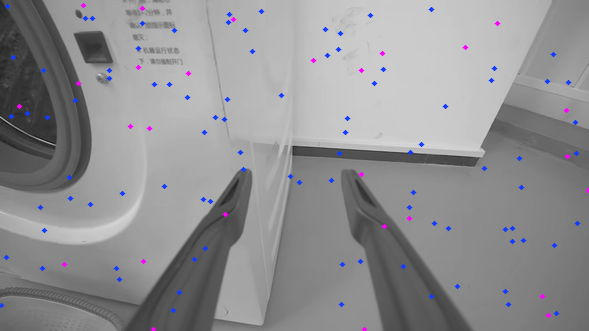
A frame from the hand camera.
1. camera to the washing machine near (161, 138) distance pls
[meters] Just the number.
0.175
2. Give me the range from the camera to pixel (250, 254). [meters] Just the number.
0.272
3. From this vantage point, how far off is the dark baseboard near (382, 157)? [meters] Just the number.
0.841
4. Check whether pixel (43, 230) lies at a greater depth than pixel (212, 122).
Yes.
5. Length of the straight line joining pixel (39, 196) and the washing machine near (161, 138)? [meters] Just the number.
0.256
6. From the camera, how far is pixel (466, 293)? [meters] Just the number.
0.460
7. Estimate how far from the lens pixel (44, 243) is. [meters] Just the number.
0.310
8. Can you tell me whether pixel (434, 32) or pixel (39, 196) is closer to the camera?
pixel (39, 196)
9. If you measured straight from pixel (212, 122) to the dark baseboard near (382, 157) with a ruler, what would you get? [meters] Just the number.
0.777
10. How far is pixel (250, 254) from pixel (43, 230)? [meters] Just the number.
0.311
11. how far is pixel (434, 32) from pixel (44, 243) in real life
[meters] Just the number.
0.931
